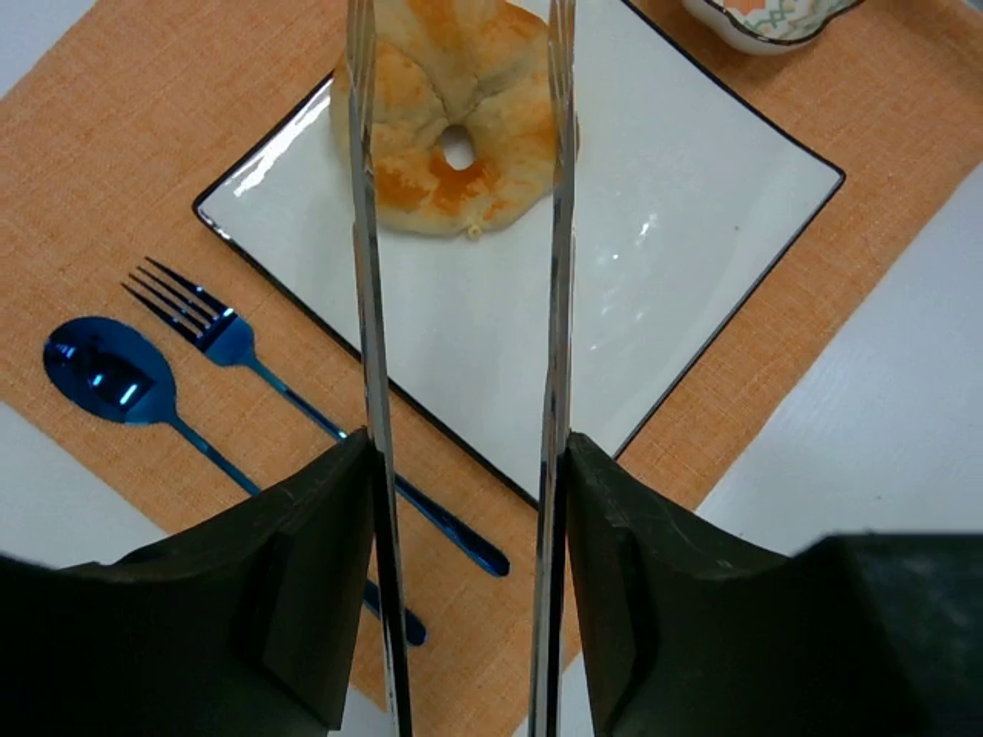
whats the distance gripper tips -> the orange placemat at pixel (186, 138)
Roughly is fine. Say it as you would aloud. -> nine inches
The white square plate at pixel (662, 275), relative to the gripper: left side or right side? -> right
Robot, how far forward along the tool axis is the white square plate at pixel (662, 275) from your fingertips? Roughly is fine. Say it as you would aloud. -> six inches
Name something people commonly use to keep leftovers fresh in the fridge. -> an airtight container
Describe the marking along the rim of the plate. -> a thin dark line
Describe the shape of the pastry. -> round with a hole in the middle
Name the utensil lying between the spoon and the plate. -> the fork
